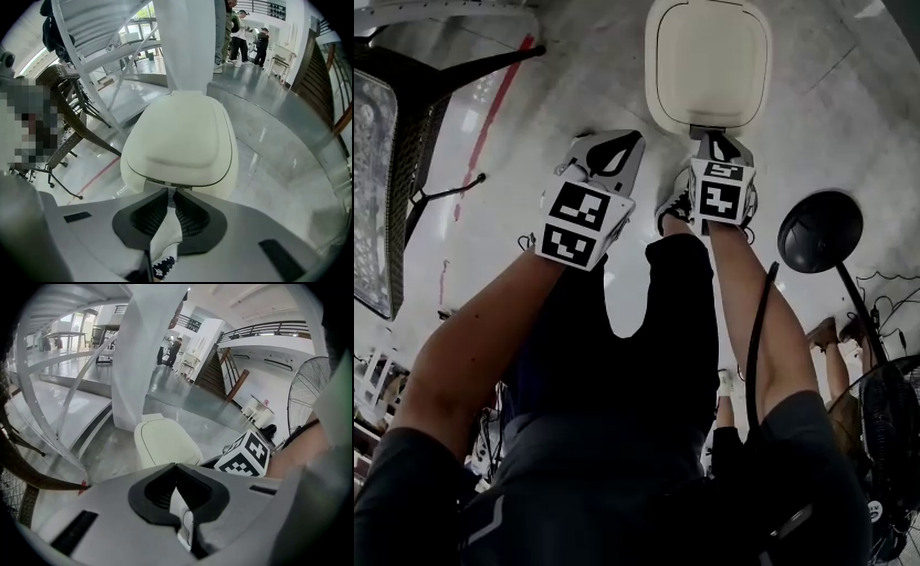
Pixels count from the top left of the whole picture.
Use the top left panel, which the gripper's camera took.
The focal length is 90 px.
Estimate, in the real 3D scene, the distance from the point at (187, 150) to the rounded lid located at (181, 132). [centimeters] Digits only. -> 3.2
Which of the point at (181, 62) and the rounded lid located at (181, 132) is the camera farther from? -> point at (181, 62)
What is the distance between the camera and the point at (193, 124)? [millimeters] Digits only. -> 155
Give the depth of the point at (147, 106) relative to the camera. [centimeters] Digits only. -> 67.9
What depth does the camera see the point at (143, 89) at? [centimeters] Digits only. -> 91.2
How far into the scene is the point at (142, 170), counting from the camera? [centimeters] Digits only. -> 12.2
